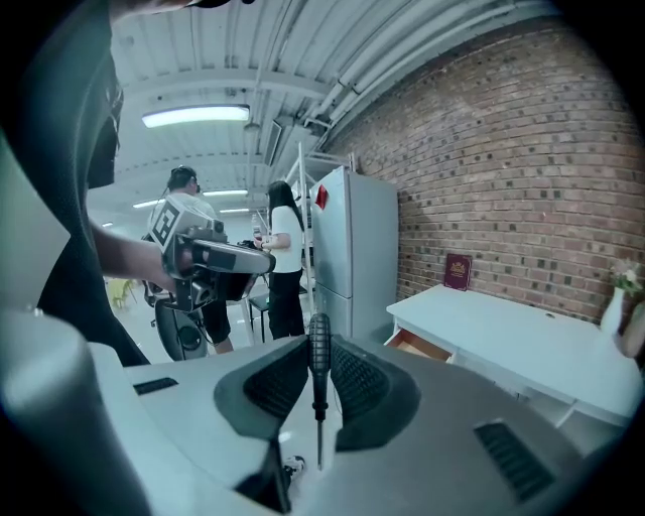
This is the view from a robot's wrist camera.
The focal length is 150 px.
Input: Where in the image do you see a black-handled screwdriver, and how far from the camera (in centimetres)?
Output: 317,364, 9.9 cm
